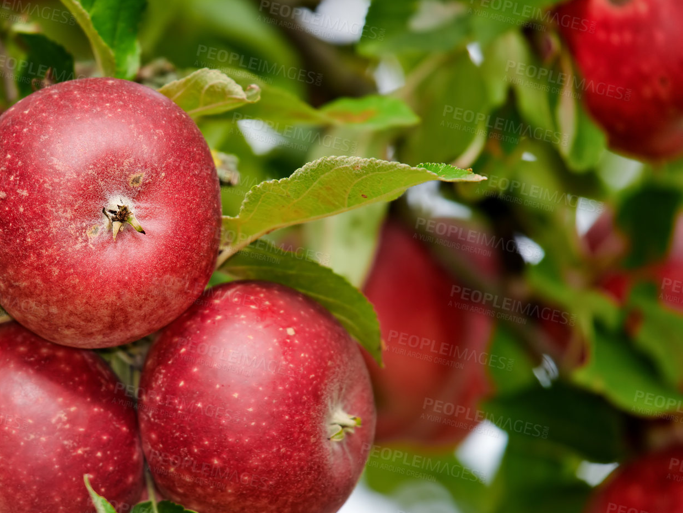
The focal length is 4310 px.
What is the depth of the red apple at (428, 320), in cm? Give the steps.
Edge pixels: (405, 224), (405, 446)
Physical span ≈ 8.1 cm
Span in the image = 446 - 224 = 222 px
Distance = focal length · physical span / span in the image = 4310 · 8.1 / 222 = 157.3 cm
